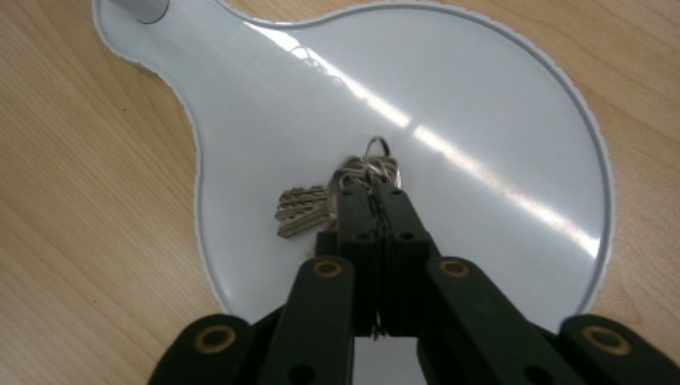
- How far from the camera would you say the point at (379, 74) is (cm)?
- 14.8 cm.
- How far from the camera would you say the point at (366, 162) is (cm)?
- 14.8 cm.
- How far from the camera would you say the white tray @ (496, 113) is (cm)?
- 13.8 cm.
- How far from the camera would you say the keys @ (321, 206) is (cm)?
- 15.0 cm.
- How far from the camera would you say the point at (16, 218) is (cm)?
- 19.0 cm.
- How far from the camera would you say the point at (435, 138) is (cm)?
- 14.4 cm.
